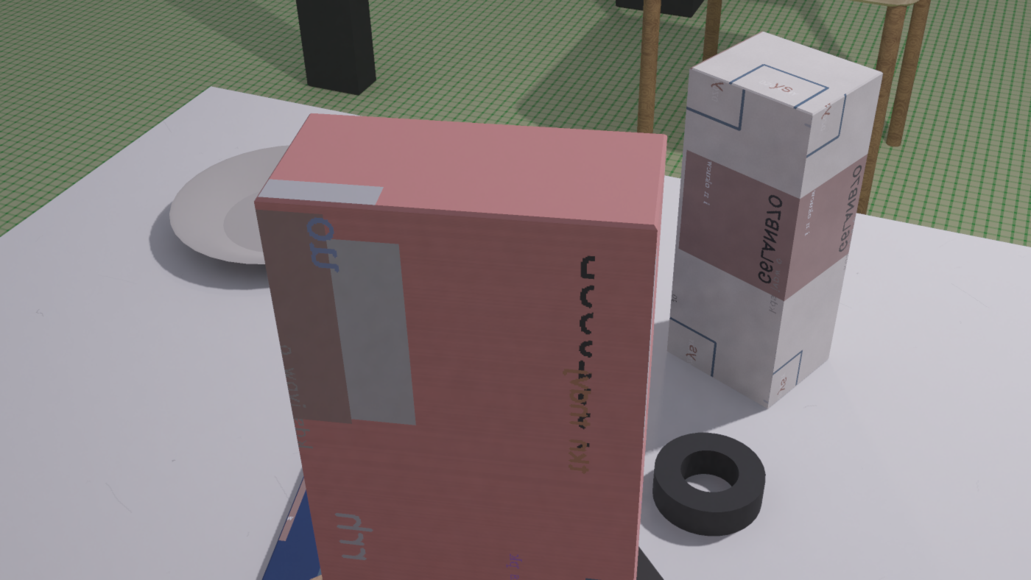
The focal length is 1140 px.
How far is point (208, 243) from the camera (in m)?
0.830
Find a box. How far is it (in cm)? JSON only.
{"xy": [767, 210], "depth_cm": 62.7}
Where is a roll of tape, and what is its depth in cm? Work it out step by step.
Location: (702, 504)
Edge pixels: (653, 477), (763, 491)
Size in pixels = sqrt((763 - 653)^2 + (491 - 477)^2) = 111 px
Real size: about 5.9 cm
Distance from the camera = focal length * real size / size in pixels = 1140 * 5.9 / 111 = 60.6 cm
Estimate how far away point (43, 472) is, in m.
0.665
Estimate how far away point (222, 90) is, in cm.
105.9
